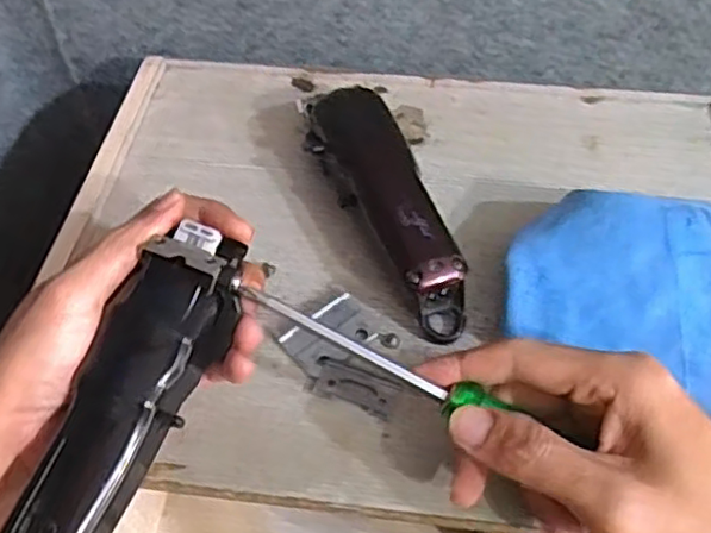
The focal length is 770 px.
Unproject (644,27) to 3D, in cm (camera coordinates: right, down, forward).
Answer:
(19.4, -16.0, 51.4)

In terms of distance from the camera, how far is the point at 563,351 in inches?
12.09

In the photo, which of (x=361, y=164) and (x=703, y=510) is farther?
(x=361, y=164)

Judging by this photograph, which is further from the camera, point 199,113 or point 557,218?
point 199,113

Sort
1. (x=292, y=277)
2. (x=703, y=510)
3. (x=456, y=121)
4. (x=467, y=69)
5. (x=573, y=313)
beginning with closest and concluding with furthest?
(x=703, y=510), (x=573, y=313), (x=292, y=277), (x=456, y=121), (x=467, y=69)

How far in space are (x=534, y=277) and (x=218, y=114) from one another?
0.24 m

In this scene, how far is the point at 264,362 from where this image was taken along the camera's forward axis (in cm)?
39.3

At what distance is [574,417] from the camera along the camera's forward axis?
0.33m

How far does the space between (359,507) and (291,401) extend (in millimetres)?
62

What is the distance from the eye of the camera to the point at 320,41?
552 millimetres

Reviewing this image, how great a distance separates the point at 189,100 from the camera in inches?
20.18

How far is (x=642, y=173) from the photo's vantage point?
46.7 cm

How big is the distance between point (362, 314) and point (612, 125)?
8.35 inches

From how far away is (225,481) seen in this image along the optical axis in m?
0.35

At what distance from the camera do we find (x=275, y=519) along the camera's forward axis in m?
0.62

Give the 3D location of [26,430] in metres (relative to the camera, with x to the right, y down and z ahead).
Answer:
(-0.139, 0.069, 0.323)

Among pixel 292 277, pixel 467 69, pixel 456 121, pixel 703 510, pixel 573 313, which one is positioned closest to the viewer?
pixel 703 510

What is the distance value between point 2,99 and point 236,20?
8.22 inches

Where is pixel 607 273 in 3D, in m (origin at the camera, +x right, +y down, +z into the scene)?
(0.121, 0.003, 0.369)

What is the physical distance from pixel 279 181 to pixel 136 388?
0.18 meters

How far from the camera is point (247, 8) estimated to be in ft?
1.78

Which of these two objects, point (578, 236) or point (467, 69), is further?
point (467, 69)

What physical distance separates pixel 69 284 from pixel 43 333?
0.02 meters
